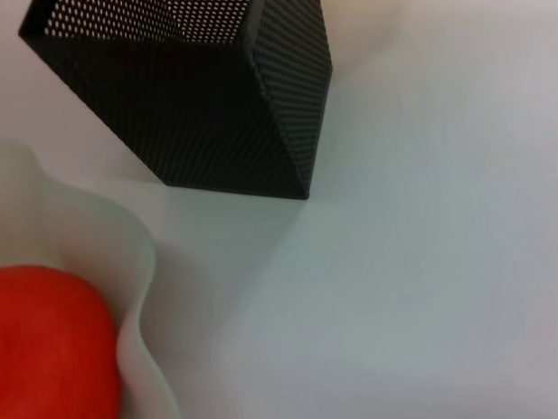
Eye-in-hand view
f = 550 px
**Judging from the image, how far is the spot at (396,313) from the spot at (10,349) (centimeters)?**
They're about 14.4 cm apart.

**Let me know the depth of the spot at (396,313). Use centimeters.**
Depth: 22.3 cm.

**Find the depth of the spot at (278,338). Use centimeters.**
It's about 23.0 cm away.

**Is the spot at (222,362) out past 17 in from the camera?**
No

